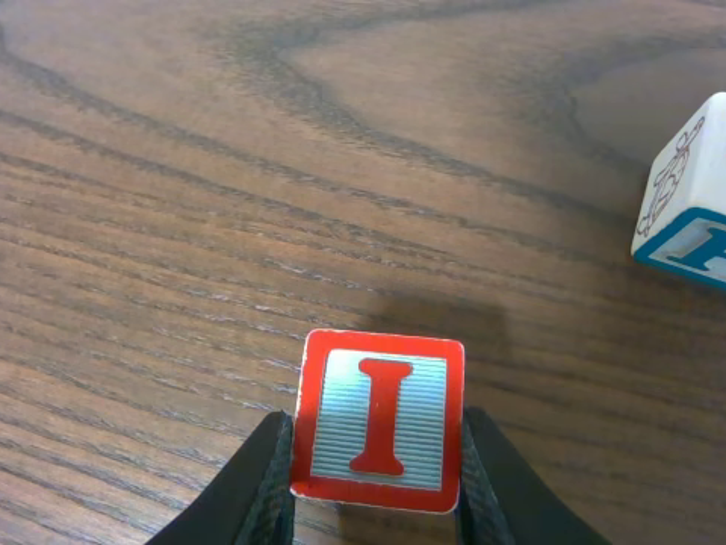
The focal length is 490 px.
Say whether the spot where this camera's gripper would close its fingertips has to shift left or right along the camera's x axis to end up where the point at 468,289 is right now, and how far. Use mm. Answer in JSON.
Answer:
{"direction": "right", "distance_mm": 27}

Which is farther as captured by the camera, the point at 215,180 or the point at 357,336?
the point at 215,180

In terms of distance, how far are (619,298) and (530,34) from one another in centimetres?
8.9

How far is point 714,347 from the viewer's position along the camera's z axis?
4.59 inches

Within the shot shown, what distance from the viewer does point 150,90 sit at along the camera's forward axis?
15.8cm

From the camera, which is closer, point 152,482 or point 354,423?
point 354,423

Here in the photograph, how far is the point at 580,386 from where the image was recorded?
0.380ft

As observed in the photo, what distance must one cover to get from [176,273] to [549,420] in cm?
10.3

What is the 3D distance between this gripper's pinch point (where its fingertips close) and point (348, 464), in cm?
0.9

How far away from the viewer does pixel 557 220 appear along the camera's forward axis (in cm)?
13.1

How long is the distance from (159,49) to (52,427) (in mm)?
121

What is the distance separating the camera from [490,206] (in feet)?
0.440

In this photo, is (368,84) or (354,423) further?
(368,84)

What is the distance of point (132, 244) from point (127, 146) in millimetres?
34

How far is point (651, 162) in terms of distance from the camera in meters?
0.135

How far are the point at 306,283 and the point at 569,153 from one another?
8.2 cm

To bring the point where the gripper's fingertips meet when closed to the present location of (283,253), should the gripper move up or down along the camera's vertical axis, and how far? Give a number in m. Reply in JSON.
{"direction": "up", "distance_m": 0.040}

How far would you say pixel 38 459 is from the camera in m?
0.120

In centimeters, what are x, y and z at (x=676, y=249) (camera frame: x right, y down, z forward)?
(7.3, -0.5, 11.2)

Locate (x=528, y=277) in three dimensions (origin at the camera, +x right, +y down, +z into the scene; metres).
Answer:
(0.043, 0.001, 0.126)

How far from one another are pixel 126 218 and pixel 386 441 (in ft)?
0.333

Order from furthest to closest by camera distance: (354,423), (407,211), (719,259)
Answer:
(407,211) → (719,259) → (354,423)

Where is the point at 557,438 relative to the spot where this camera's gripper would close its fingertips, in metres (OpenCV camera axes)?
(0.044, 0.004, 0.017)

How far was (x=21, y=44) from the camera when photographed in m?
0.170

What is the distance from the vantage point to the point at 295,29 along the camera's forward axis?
16.2cm

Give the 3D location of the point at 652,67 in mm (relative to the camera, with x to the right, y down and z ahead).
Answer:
(87, -62, 146)

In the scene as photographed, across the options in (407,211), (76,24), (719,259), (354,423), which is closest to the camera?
(354,423)
